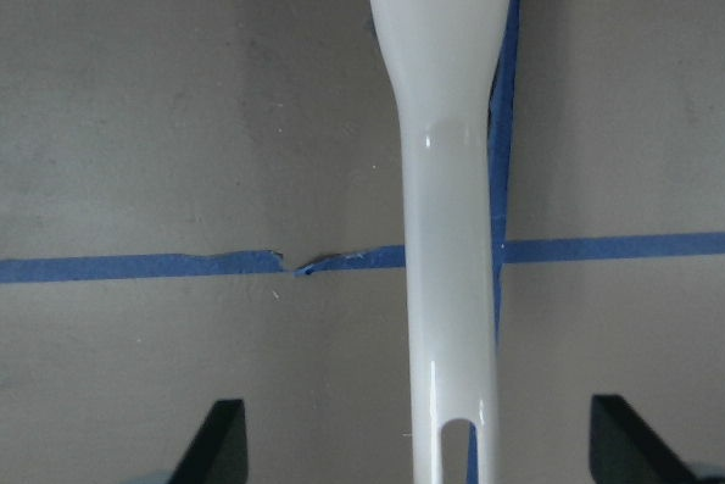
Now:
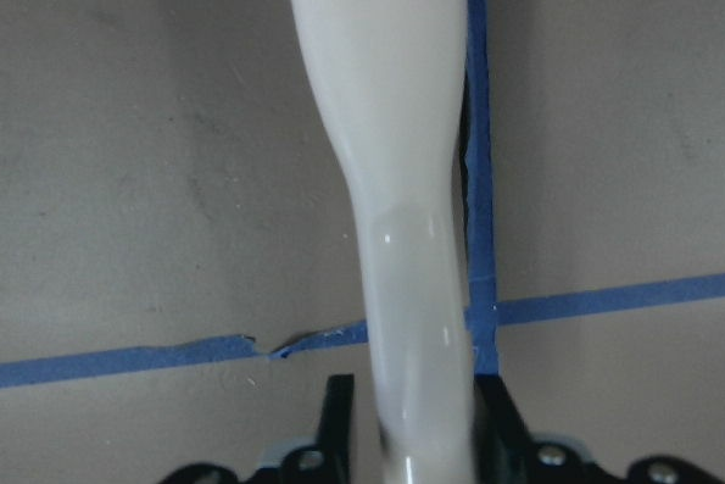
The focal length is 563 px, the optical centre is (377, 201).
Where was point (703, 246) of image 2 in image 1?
[696, 206]
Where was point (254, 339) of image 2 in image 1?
[282, 255]
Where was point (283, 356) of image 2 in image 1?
[307, 273]
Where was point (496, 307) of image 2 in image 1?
[504, 246]
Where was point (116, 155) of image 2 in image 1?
[174, 72]
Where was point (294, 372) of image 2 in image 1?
[315, 290]
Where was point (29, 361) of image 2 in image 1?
[76, 259]
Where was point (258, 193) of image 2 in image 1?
[300, 119]
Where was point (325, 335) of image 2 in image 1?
[347, 258]
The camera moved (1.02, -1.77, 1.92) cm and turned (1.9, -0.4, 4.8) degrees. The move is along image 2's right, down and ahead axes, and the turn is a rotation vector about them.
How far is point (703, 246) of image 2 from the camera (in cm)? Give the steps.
In image 1: (696, 206)
Lens distortion: small
Without the rotation = (696, 206) rotated by (-1.9, 0.4, -4.8) degrees = (701, 198)
Disparity in y = 198 − 246 = -48 px
Pixels from centre = 198 − 201 = -3 px
Depth = (focal length × move down − pixels from centre × move ahead) / disparity = (563 × (-1.77) − (-3) × 1.92) / (-48) = (-996.51 − (-5.76)) / (-48) = -990.75 / (-48) = 20.6 cm
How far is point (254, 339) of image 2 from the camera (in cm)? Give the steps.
In image 1: (282, 255)
Lens distortion: small
Without the rotation = (282, 255) rotated by (-1.9, 0.4, -4.8) degrees = (291, 281)
Disparity in y = 281 − 339 = -58 px
Pixels from centre = 281 − 201 = 80 px
Depth = (focal length × move down − pixels from centre × move ahead) / disparity = (563 × (-1.77) − 80 × 1.92) / (-58) = (-996.51 − 153.6) / (-58) = -1150.11 / (-58) = 19.8 cm
